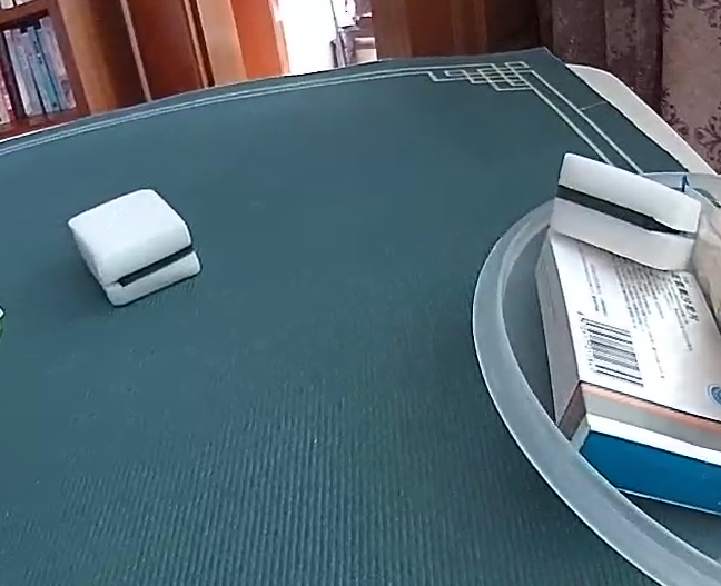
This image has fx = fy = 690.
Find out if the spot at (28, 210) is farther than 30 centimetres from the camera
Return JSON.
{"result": true}
